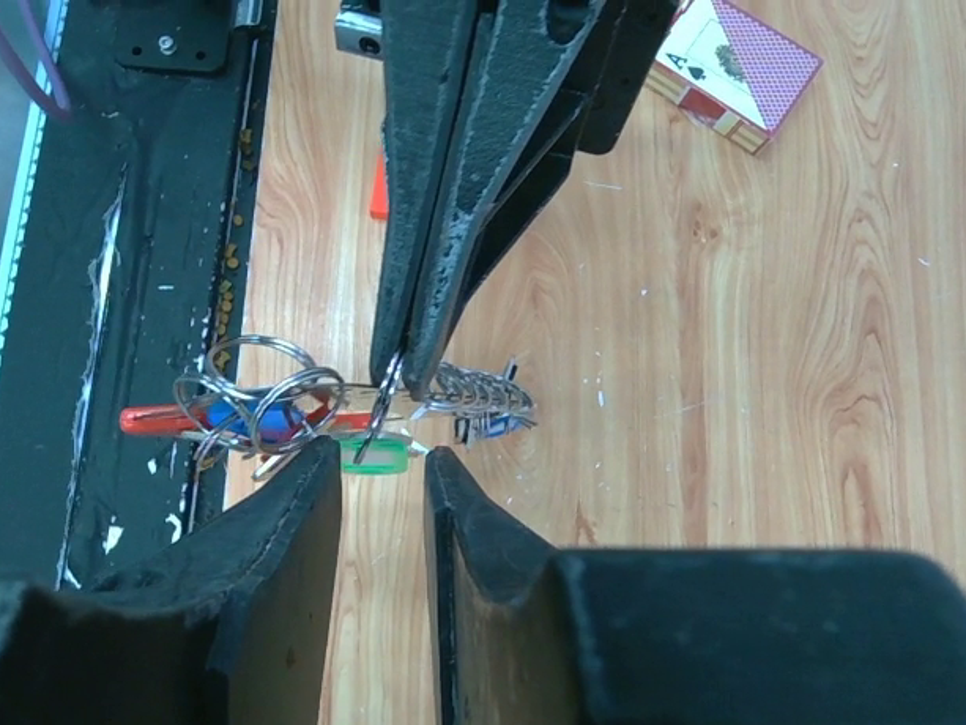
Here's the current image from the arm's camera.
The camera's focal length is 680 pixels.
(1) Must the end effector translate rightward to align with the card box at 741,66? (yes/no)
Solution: Yes
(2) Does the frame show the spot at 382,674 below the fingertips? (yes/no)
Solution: Yes.
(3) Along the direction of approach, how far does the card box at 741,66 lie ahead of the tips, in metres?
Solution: Approximately 0.323 metres.
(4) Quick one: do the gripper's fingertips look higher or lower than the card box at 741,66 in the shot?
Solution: Lower.
